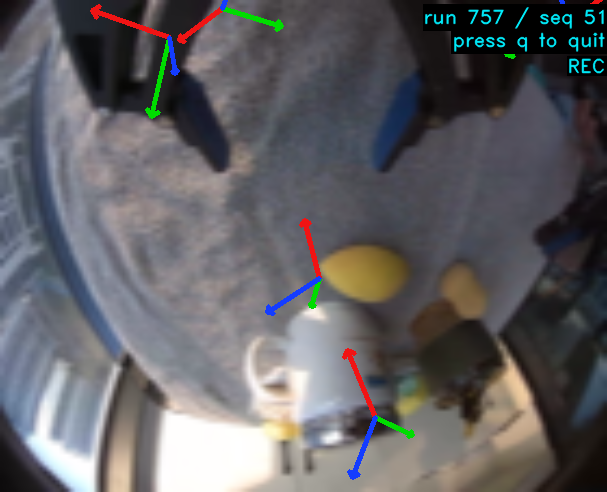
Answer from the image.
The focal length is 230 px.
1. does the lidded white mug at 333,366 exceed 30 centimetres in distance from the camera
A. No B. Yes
A
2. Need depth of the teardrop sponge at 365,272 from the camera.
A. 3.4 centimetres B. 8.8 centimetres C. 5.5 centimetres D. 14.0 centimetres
D
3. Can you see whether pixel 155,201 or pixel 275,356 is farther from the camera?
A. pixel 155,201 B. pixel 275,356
B
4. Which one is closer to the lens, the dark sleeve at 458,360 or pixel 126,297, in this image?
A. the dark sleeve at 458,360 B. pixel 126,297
A
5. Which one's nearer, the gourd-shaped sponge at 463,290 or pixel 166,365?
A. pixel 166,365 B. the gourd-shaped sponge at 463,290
B
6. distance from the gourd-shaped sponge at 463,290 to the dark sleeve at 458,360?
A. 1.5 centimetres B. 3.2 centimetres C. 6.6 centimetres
C
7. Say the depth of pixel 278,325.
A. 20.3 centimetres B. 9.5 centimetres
A
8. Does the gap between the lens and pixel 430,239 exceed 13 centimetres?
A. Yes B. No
A
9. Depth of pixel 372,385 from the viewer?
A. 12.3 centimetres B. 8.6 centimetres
A
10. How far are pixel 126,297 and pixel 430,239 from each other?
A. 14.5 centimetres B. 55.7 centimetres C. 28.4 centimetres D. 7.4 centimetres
C
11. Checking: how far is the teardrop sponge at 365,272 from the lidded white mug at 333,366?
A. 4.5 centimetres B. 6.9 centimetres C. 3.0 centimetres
B
